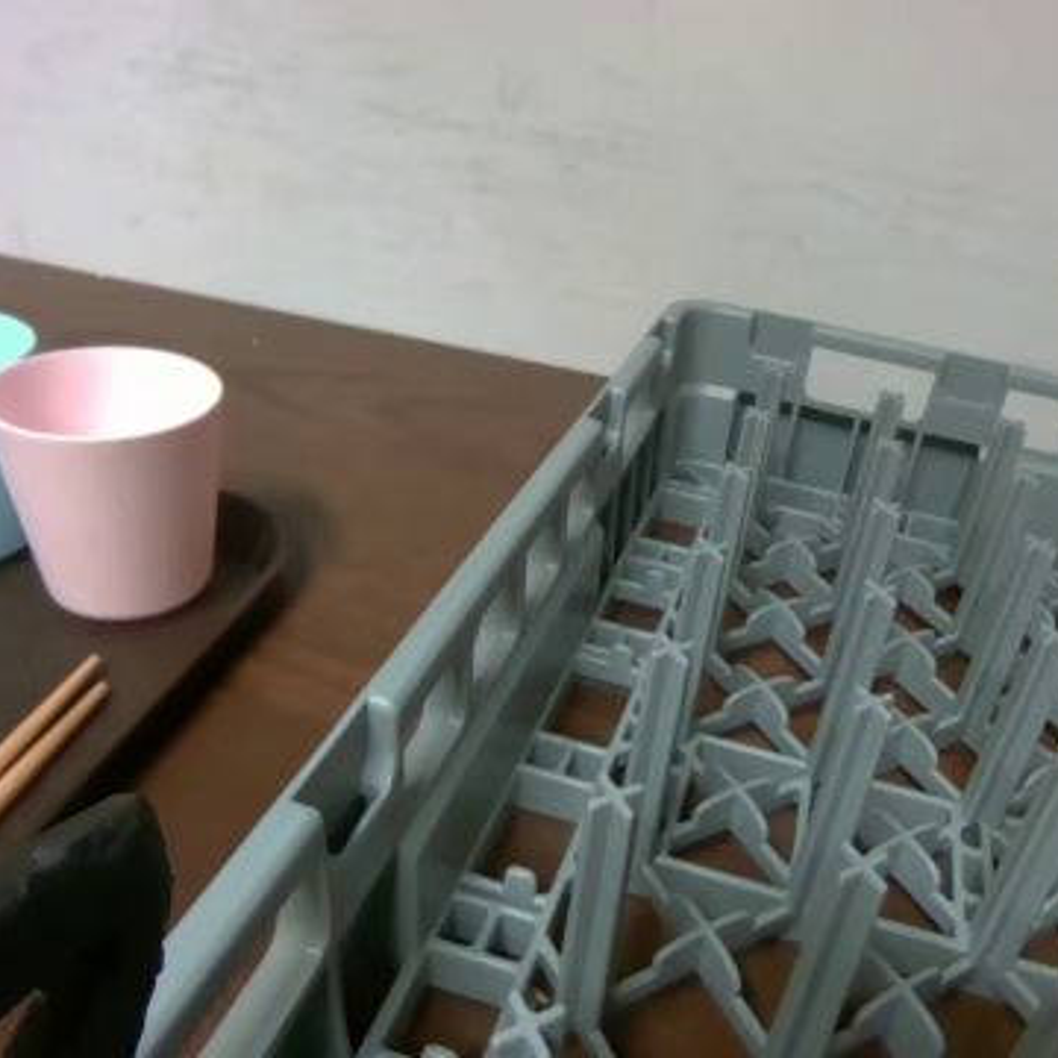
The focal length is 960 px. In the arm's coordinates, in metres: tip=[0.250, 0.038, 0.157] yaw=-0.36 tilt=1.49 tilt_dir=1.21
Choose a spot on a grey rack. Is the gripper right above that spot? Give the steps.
Grey rack: at (724, 803)
Going straight down, the gripper lands: below the picture
Gap right in the picture ≈ 0.033 m
Gap up in the picture ≈ 0.153 m
Picture right, in the arm's axes = (cos(yaw), sin(yaw)) = (cos(-0.36), sin(-0.36)) = (0.936, -0.352)
Picture up, in the arm's axes = (-sin(yaw), cos(yaw)) = (0.352, 0.936)
Move = gap right × picture right + gap up × picture up = 0.033 × (0.936, -0.352) + 0.153 × (0.352, 0.936) = (0.085, 0.132) m
Goal = tip + move = (0.250, 0.038) + (0.085, 0.132) = (0.335, 0.170) m
Distance to move = √(0.085² + 0.132²) = 0.157 m
Lined up (within 0.02 m)? 0.157 ≥ 0.02, so no
